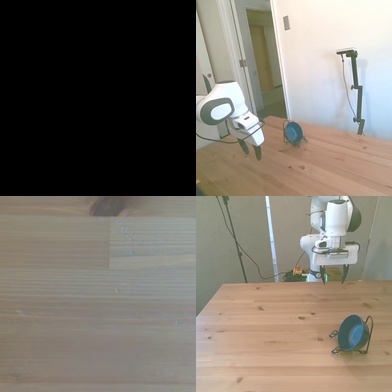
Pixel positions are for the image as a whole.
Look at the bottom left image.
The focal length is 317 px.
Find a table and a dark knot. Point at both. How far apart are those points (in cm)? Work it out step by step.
Table: pixel (109, 329), depth ≈ 25.1 cm
Dark knot: pixel (107, 204), depth ≈ 26.9 cm
Gap in the image plane ≈ 10.4 cm
Depth gap = 26.9 - 25.1 = 1.8 cm
Straight-line distance = √(gap in the image plane² + depth gap²) = √(10.4² + 1.8²) = 10.6 cm
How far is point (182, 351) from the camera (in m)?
0.25
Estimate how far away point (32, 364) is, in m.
0.25
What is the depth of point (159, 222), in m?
0.27
